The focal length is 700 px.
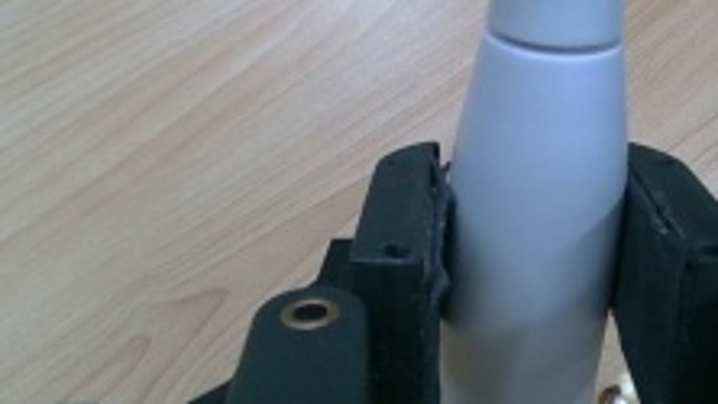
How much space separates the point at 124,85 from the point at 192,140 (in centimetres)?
4.1

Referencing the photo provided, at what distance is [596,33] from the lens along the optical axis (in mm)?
81

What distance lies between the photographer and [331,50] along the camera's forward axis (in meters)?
0.277

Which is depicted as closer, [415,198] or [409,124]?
[415,198]

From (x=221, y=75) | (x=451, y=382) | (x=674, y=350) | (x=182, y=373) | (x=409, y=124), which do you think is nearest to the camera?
(x=674, y=350)

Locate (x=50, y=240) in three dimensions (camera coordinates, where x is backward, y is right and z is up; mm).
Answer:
(-244, -99, -12)

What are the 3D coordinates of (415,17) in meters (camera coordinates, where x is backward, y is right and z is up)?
(-0.282, 0.023, 0.075)

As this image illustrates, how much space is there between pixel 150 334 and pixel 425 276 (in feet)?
0.541

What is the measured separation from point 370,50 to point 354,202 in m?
0.070

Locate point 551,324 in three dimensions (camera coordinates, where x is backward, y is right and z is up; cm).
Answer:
(-9.2, 2.6, -1.6)

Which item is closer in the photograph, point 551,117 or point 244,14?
point 551,117

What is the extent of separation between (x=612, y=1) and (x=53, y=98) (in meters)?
0.246

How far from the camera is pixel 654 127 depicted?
0.240 meters

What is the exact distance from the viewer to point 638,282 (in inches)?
3.35

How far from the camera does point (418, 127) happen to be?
25.2 cm

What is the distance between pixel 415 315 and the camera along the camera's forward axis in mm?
76

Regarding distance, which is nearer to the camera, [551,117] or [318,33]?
[551,117]

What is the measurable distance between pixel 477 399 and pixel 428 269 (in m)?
0.033

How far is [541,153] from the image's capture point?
85mm

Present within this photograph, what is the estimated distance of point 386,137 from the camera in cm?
25.2

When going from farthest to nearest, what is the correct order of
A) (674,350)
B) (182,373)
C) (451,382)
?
(182,373), (451,382), (674,350)

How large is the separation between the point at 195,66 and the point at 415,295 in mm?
226

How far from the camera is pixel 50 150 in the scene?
0.265 m
